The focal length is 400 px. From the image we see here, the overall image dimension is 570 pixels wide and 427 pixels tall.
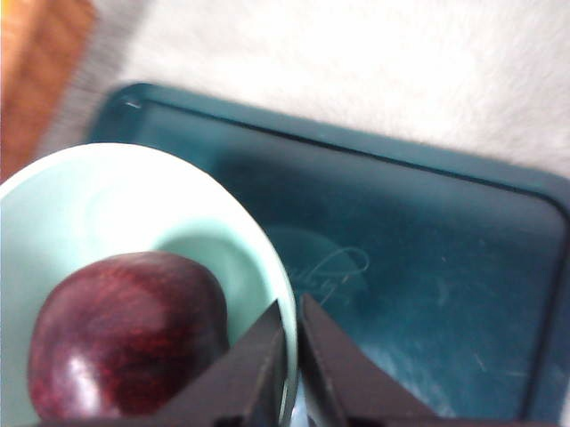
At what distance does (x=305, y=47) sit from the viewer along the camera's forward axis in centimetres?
22.4

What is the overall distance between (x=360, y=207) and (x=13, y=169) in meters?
0.204

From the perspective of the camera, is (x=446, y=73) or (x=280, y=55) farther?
(x=280, y=55)

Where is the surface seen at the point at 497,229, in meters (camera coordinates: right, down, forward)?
(0.091, 0.008, 0.179)

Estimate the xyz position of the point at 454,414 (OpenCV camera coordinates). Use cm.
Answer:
(6.8, 8.5, 16.9)

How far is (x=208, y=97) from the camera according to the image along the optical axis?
226mm

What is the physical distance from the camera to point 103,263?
0.409ft

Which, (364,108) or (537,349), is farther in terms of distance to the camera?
(364,108)

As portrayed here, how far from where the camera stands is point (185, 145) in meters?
0.228

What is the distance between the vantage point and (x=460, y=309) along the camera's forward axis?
177 millimetres

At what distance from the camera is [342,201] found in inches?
7.85

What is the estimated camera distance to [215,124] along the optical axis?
0.226m

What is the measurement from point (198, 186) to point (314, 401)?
0.207ft

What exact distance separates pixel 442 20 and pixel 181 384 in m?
0.206

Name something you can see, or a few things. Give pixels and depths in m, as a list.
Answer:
- teal bowl [108, 214]: 0.146 m
- dark maroon plum [126, 334]: 0.109 m
- dark tray [427, 268]: 0.183 m

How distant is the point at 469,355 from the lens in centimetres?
17.2

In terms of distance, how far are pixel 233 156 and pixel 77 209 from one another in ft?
0.313

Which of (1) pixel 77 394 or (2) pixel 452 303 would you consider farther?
(2) pixel 452 303
